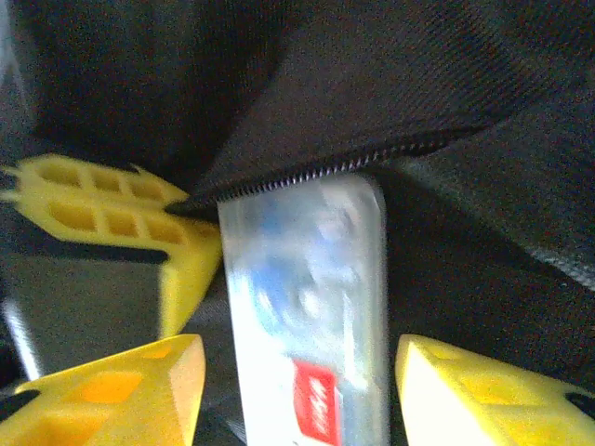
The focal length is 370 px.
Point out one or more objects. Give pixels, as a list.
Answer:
- clear packet [302,269]

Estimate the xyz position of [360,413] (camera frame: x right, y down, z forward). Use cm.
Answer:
(1.7, 5.0, 9.4)

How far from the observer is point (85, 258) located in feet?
0.266

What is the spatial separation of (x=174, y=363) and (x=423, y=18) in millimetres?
91

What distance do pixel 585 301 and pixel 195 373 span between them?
90 millimetres

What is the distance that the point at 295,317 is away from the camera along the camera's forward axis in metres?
0.098

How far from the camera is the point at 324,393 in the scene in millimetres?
97

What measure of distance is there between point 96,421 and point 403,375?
0.217 feet

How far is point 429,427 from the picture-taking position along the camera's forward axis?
7.2 centimetres

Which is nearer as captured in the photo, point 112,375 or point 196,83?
point 112,375

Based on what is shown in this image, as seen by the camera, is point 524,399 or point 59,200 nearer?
point 524,399

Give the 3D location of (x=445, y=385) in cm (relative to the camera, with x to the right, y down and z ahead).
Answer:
(2.8, 3.0, 6.6)

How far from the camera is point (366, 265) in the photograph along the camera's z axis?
0.087 m

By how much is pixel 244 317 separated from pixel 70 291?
0.149ft

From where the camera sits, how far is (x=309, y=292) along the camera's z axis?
0.311 ft

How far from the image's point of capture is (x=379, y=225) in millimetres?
86

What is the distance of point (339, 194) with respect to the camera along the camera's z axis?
8.7 cm
